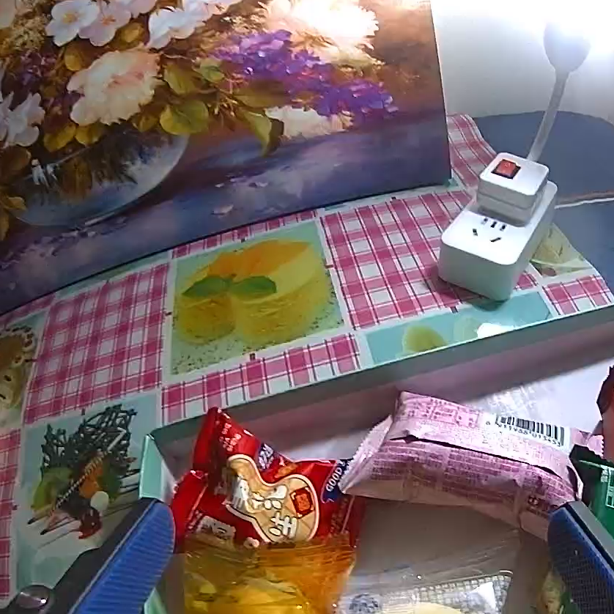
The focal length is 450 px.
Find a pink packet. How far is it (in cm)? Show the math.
Location: (436, 453)
Opposite edges: (460, 506), (481, 411)
Size in pixels = sqrt((481 - 460)**2 + (506 - 411)**2) = 97 px
Real size ~ 4.0 cm
Depth = focal length * real size / size in pixels = 450 * 4.0 / 97 = 18.6 cm
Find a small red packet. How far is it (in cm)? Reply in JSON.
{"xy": [240, 493], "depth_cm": 16.3}
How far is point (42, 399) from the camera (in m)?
0.264
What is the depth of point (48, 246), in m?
0.307
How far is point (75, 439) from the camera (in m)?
0.243
